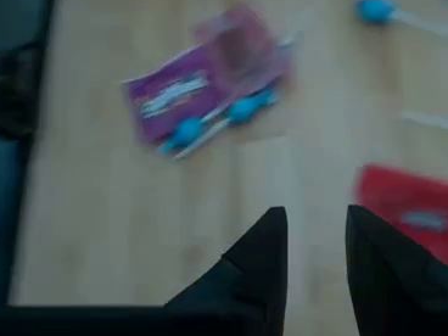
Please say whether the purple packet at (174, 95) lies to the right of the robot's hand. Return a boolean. false
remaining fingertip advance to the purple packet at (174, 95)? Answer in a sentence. In the pointing direction, the distance still to close between the jaws and the purple packet at (174, 95) is 24.5cm.
